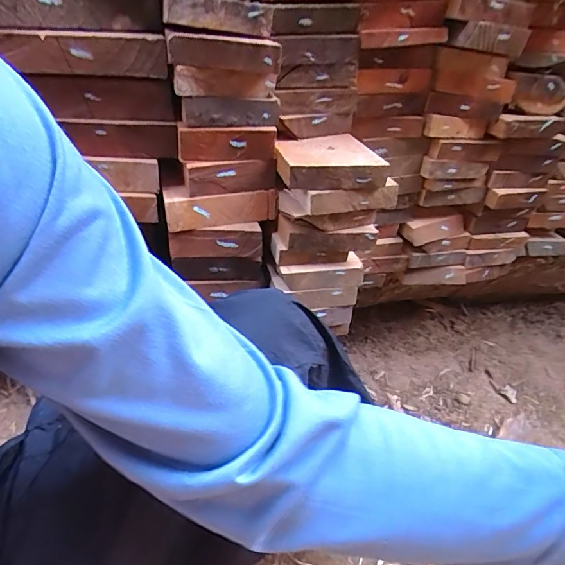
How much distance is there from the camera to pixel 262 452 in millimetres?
230

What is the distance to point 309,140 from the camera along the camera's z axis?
59.0 centimetres

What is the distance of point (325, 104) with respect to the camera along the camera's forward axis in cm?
58.4

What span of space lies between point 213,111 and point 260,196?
0.128m

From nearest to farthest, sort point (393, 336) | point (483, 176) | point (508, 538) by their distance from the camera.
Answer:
point (508, 538) → point (483, 176) → point (393, 336)

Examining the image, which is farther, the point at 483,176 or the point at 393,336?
the point at 393,336

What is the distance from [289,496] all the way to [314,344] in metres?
0.140

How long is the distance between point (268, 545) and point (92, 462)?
0.529 feet

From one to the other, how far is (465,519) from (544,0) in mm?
655

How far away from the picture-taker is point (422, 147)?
2.236 feet

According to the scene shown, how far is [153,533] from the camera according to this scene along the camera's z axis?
320 mm

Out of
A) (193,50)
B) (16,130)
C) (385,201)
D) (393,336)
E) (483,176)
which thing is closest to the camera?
(16,130)

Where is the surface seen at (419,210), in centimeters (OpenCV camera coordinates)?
(23.9, -12.6, 74.7)

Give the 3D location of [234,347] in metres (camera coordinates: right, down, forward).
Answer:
(-0.028, 0.037, 0.244)

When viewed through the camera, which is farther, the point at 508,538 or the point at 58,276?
the point at 508,538

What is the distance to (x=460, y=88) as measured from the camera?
63.2cm

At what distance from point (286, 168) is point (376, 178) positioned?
11.3 centimetres

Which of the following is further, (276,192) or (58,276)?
(276,192)

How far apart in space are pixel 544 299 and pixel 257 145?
3.090 ft

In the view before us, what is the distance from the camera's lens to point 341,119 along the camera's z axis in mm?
601

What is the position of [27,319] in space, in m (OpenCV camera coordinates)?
(-0.111, 0.016, 0.186)

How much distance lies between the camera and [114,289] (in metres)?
0.204

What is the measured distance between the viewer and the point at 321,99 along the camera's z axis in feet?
1.894
